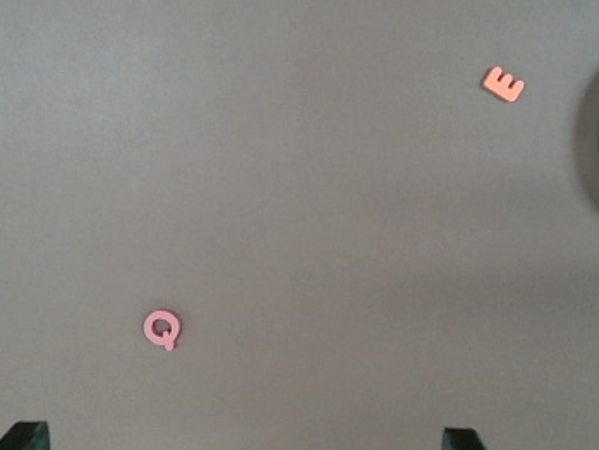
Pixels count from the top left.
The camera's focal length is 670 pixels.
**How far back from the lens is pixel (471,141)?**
59.9 cm.

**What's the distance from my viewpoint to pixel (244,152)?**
59.8 cm.

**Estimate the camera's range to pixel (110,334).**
62.4 cm.

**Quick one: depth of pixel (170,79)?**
58.7 cm.

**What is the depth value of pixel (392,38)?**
58.4 cm.

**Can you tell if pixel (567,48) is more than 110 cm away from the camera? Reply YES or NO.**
NO.

